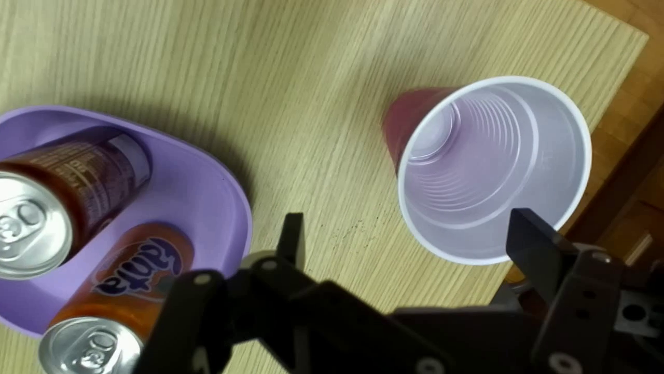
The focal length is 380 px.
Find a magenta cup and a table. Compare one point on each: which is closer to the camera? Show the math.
Magenta cup: at (487, 171), depth: about 23.6 cm
Table: at (321, 156), depth: about 29.1 cm
Comparison: 23.6 < 29.1
Closer: magenta cup
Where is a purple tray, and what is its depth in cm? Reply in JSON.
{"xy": [199, 195], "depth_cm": 29.0}
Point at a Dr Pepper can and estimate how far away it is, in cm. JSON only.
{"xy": [78, 192], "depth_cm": 18.5}
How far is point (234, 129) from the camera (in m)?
0.278
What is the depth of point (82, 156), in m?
0.207
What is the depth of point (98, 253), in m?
0.298
